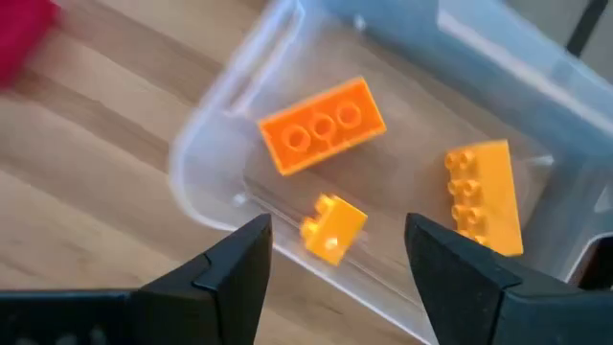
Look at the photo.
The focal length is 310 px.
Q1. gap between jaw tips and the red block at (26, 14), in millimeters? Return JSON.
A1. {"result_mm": 210}

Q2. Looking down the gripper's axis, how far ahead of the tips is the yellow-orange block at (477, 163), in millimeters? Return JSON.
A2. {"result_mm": 69}

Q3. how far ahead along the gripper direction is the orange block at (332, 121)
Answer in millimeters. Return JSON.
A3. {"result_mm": 77}

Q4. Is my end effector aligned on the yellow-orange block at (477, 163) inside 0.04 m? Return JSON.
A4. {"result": false}

